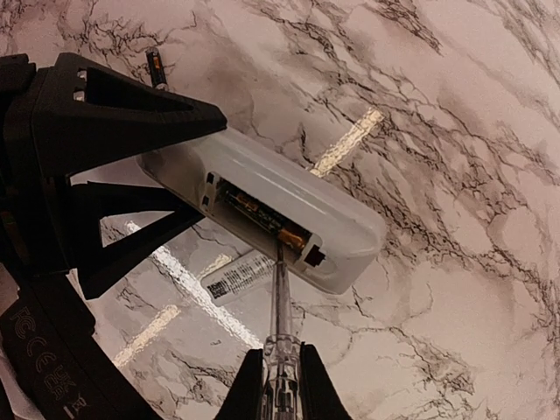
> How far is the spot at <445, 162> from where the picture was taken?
approx. 19.8 cm
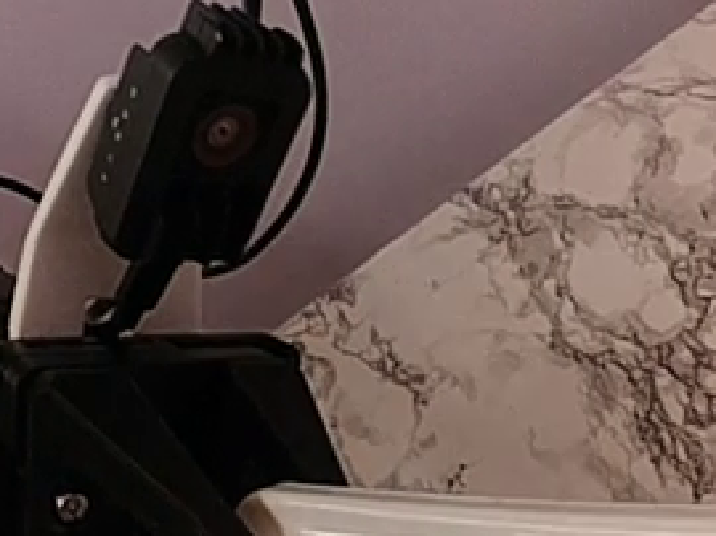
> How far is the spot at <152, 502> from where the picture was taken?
approx. 16.4 cm
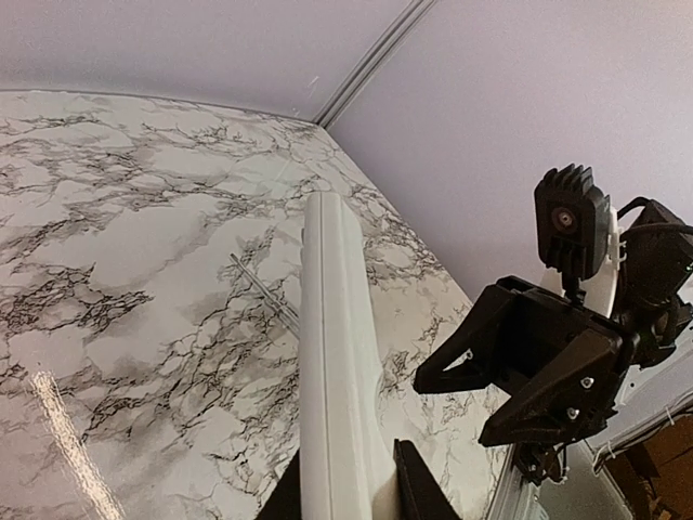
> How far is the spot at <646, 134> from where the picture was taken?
approx. 49.5 cm
